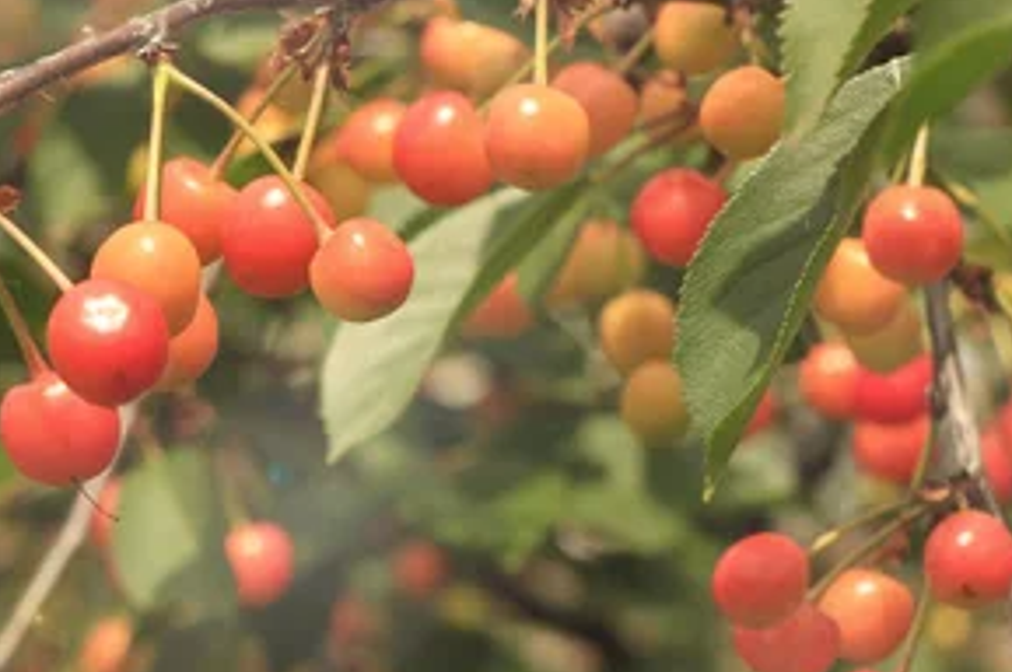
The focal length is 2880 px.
What distance is the green leaf at (772, 260) from the camera at? Answer: Approx. 0.354 metres.
How far off is pixel (730, 362) from whoever took this picture? Answer: Approx. 0.354 metres.
Depth to pixel (698, 36), please. Answer: Approx. 0.407 metres.
